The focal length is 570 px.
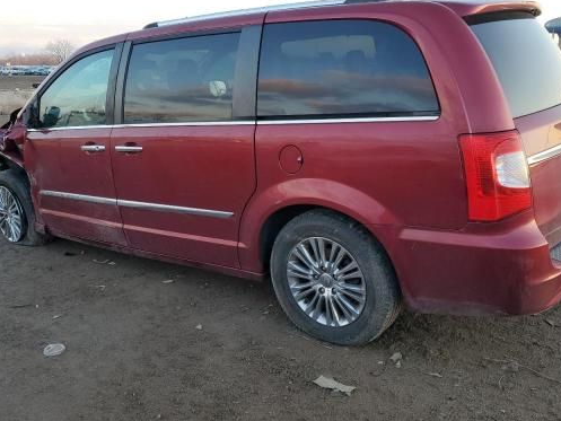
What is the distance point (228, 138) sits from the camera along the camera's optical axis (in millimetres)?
3520

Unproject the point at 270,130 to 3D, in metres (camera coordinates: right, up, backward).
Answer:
(-0.06, 0.47, -3.33)

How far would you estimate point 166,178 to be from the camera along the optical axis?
393cm

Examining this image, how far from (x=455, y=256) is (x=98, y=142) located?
280cm

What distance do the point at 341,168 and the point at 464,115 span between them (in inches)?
27.6

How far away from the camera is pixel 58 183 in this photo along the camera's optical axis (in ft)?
16.0

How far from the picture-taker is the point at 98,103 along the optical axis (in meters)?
4.43

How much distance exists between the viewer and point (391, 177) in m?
2.89

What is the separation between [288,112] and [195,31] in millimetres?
1033

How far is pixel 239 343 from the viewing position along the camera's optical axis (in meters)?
3.53

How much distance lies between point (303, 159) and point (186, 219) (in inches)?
43.8

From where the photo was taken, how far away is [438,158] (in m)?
2.73

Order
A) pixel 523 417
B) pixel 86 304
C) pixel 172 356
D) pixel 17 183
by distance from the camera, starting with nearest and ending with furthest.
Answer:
pixel 523 417 < pixel 172 356 < pixel 86 304 < pixel 17 183

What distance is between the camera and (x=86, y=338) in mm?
3702

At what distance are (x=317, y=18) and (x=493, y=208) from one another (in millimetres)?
1426

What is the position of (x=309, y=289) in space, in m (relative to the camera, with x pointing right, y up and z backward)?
(0.18, -0.47, -3.46)

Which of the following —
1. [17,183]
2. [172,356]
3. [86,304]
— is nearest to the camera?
[172,356]

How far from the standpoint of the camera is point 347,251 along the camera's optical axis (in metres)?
3.20

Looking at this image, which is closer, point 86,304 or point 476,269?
point 476,269

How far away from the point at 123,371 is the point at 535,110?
2.66 meters

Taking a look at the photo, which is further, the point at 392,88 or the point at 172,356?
the point at 172,356

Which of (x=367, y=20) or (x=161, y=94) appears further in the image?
(x=161, y=94)

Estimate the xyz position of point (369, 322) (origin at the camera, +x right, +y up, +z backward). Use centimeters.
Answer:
(50, -62, -322)
